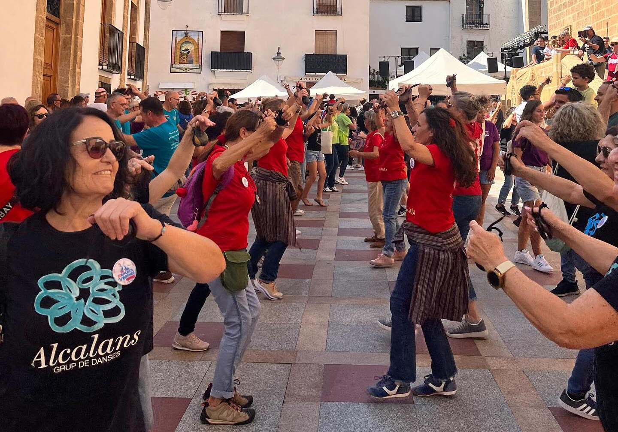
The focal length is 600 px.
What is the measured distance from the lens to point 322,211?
11250 millimetres

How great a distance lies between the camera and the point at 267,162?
251 inches

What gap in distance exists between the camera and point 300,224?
9969 millimetres

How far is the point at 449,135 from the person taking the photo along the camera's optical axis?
396 centimetres

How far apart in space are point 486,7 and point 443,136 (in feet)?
141

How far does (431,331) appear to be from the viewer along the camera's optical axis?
3791 millimetres

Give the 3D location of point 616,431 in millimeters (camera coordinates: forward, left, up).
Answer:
(1927, -982, -690)

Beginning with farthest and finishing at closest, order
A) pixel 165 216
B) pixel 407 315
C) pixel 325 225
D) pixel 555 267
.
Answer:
1. pixel 325 225
2. pixel 555 267
3. pixel 407 315
4. pixel 165 216

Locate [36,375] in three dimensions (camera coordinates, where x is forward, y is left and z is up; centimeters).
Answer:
(173, 78, -46)

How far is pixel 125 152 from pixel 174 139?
4.40 metres

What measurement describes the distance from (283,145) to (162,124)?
4.19 ft

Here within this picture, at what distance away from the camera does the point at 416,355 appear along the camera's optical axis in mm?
4391

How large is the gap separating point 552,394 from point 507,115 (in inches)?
763

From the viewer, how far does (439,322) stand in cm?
384

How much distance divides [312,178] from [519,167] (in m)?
8.67

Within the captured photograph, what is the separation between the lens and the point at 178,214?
395 centimetres

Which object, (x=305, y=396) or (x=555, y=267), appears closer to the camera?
(x=305, y=396)

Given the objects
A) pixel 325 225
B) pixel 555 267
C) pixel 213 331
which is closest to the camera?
pixel 213 331

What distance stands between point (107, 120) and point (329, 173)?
12.2m

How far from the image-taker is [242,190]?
3.86m

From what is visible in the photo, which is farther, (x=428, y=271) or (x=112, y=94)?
(x=112, y=94)

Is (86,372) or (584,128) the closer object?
(86,372)

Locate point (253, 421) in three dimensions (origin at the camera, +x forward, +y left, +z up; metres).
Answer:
(3.51, 0.32, -1.20)
